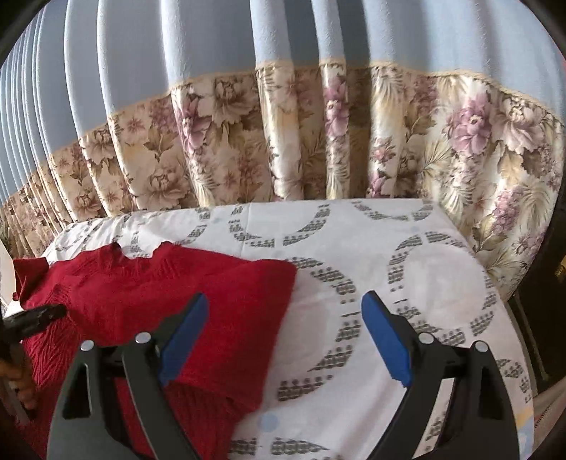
Are the camera and the bedsheet located at x=408, y=254 separated by more than 0.1 m? Write 1 for yes and 0 for no.
1

Report the depth value at the surface at x=336, y=175.
Roughly 0.439 m

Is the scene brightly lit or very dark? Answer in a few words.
Brightly lit

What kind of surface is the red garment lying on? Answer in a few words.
A bed with a patterned sheet

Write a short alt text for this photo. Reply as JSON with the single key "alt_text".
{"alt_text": "A red garment lies on a white bed with a grey leaf pattern, in front of a floral curtain, with black gripper fingers in the foreground."}

depth of the surface at x=225, y=330
Roughly 0.162 m

Roughly how far is the bedsheet located at x=408, y=254 from the surface at x=336, y=175 in the actual scene?
Roughly 0.246 m

